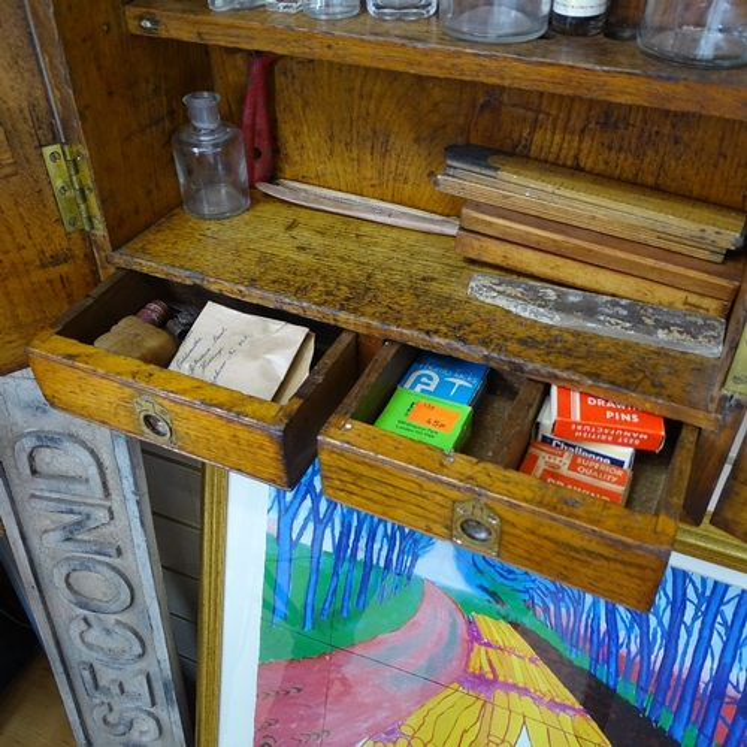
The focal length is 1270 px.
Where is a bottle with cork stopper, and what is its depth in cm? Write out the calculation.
Location: (142, 336)
Endpoints: (94, 342), (168, 333)
Size in the image = √((168 - 94)² + (342 - 333)²) = 75 px
Real size ≈ 4.5 cm
Distance = focal length × real size / size in the image = 1270 × 4.5 / 75 = 76.2 cm
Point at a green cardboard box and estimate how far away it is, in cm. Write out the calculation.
Location: (426, 419)
Endpoints: (384, 410), (469, 429)
Size in the image = √((469 - 384)² + (429 - 410)²) = 87 px
Real size ≈ 4.9 cm
Distance = focal length × real size / size in the image = 1270 × 4.9 / 87 = 71.5 cm
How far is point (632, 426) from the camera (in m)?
0.698
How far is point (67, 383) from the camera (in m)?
0.751
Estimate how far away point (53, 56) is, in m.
0.725
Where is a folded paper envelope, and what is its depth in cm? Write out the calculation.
Location: (245, 353)
Endpoints: (183, 342), (310, 365)
Size in the image = √((310 - 183)² + (365 - 342)²) = 129 px
Real size ≈ 7.8 cm
Distance = focal length × real size / size in the image = 1270 × 7.8 / 129 = 76.8 cm
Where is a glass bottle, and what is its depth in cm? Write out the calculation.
Location: (211, 160)
Endpoints: (197, 91), (220, 217)
Size in the image = √((220 - 197)² + (217 - 91)²) = 128 px
Real size ≈ 8.4 cm
Distance = focal length × real size / size in the image = 1270 × 8.4 / 128 = 83.3 cm
